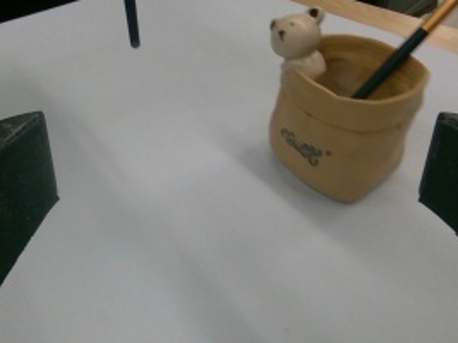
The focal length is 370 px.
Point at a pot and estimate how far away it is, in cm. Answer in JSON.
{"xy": [343, 126], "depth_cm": 19.1}
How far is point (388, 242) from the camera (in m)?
0.20
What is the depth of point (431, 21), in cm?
19.7
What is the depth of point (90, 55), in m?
0.41
